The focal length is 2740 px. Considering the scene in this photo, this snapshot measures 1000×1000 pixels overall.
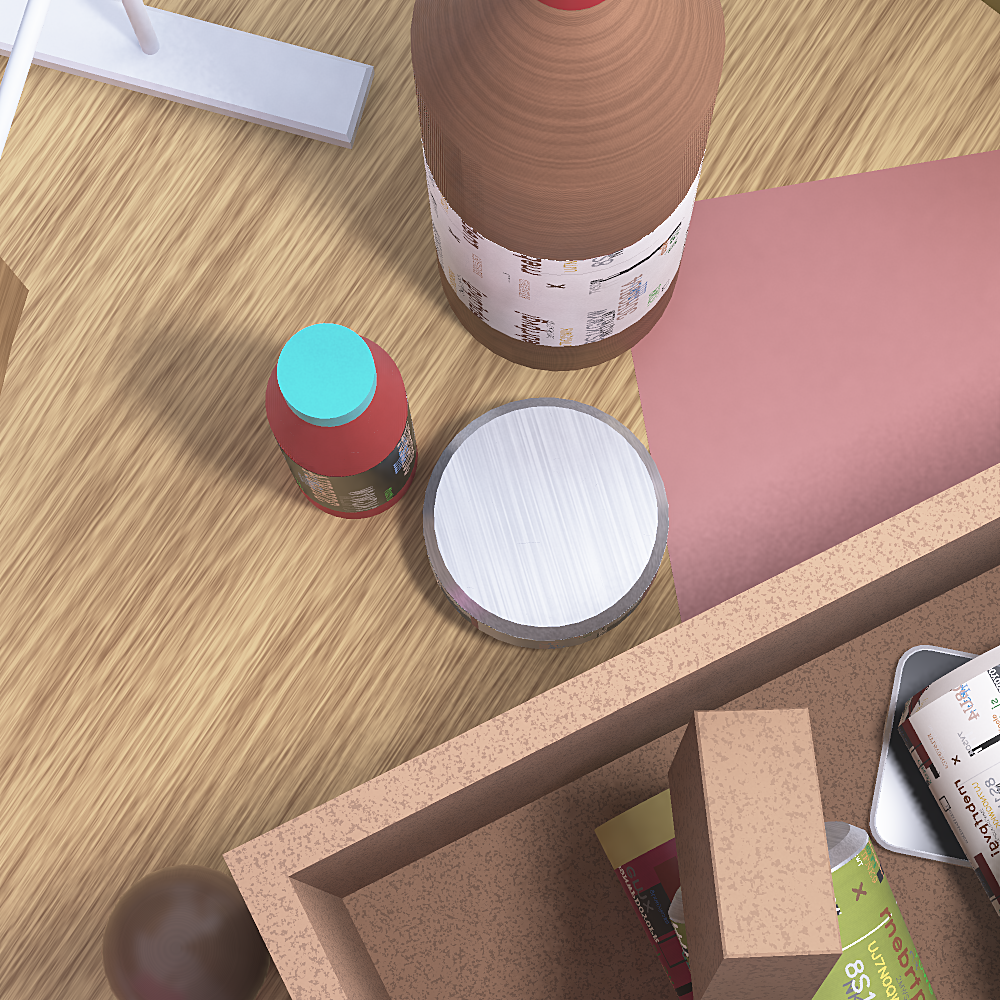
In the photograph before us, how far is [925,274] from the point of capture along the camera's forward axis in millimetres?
992

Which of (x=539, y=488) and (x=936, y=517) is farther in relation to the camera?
(x=539, y=488)

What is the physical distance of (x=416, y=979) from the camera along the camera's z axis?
3.109 ft

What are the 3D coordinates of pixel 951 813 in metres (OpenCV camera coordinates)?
(0.148, 0.103, 0.902)

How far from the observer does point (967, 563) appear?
87.6 centimetres

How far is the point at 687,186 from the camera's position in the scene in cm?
82.6

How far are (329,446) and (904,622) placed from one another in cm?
22.8

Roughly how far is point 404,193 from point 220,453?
116mm

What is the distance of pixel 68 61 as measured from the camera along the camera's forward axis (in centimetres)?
99.7

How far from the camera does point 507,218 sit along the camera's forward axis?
0.800 meters

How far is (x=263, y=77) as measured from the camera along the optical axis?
3.264ft

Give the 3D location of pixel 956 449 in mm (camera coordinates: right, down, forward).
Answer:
(163, -18, 981)

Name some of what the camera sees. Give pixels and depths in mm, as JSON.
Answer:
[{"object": "ball", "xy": [184, 939], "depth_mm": 898}, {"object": "can", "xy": [545, 522], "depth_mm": 942}]

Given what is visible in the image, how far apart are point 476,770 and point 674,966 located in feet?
0.635

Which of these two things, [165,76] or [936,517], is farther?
[165,76]

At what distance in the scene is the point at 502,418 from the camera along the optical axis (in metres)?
0.948

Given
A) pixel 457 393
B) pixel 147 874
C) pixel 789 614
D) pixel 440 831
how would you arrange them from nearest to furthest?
pixel 789 614 < pixel 440 831 < pixel 147 874 < pixel 457 393

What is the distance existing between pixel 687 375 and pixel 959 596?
12.5 centimetres
